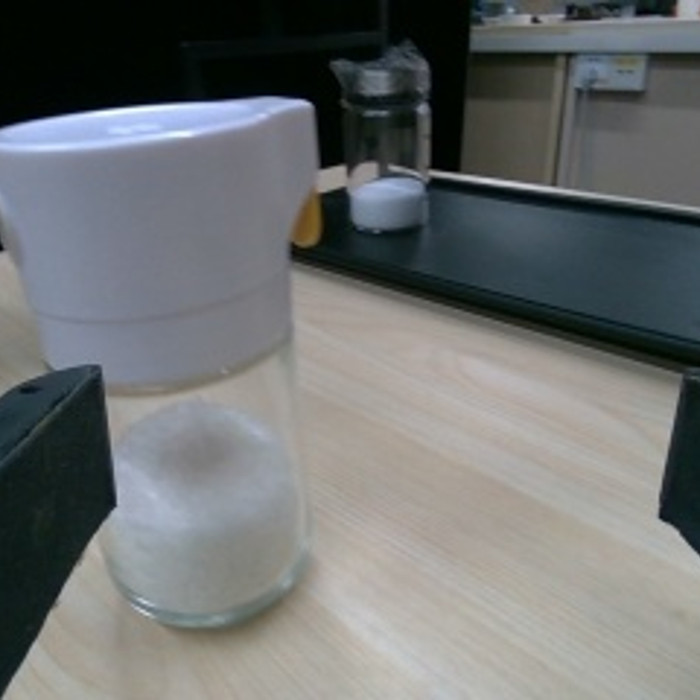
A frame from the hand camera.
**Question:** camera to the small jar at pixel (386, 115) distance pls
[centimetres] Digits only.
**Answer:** 41.2

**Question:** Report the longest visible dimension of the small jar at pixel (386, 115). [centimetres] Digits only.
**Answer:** 10.9

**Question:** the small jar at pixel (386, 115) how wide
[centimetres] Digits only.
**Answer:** 5.7

